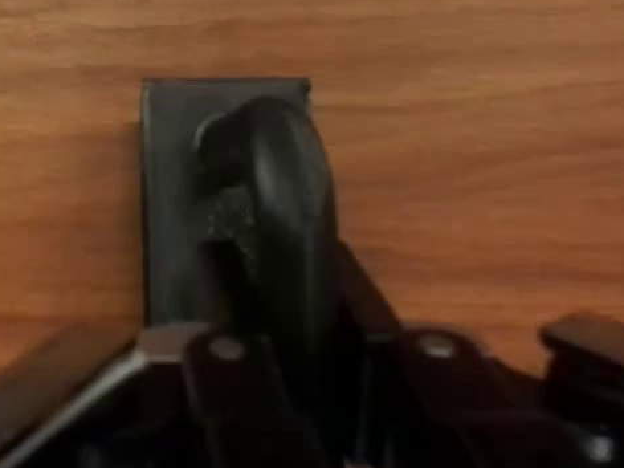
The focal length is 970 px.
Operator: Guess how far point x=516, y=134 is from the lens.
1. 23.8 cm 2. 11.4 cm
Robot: 1.
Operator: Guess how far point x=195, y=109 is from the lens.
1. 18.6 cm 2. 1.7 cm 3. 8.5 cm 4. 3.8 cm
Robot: 1.
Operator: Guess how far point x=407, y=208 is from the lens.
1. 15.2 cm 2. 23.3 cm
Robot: 2.
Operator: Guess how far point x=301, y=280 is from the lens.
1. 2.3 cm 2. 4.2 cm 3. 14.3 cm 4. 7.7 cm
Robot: 3.
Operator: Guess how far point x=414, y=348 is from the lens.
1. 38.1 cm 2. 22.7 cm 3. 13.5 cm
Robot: 3.
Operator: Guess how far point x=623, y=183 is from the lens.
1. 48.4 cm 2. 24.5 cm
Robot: 2.
